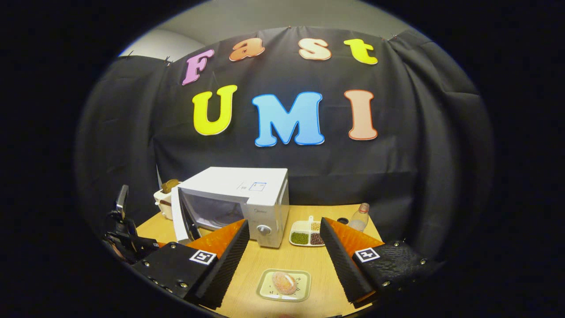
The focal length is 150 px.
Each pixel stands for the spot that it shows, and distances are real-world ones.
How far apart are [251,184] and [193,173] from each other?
562 millimetres

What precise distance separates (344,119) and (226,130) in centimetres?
60.2

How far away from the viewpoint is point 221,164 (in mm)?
752

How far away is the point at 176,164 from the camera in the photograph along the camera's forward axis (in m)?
0.747

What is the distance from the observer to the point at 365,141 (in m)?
0.600

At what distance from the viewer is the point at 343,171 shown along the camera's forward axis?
658 mm

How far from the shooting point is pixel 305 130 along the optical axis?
25.20 inches

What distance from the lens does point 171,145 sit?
72.4cm

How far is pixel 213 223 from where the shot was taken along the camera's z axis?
0.502 m

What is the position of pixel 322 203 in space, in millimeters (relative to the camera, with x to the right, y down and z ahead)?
(216, 259, 717)

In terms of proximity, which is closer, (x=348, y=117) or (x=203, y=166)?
(x=348, y=117)

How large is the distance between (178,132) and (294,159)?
2.527 ft

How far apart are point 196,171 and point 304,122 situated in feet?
2.406

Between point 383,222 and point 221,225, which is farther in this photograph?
point 383,222

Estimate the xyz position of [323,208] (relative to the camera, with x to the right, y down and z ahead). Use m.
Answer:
(0.212, 0.277, 0.687)

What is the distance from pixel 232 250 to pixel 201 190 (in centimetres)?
42.8

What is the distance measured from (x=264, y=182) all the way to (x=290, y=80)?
553 millimetres

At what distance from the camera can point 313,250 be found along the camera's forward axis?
1.361 feet

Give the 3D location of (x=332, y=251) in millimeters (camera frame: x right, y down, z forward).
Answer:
(44, 91, 97)

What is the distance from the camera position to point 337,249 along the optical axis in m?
0.088

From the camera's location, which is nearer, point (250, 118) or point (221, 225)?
point (221, 225)
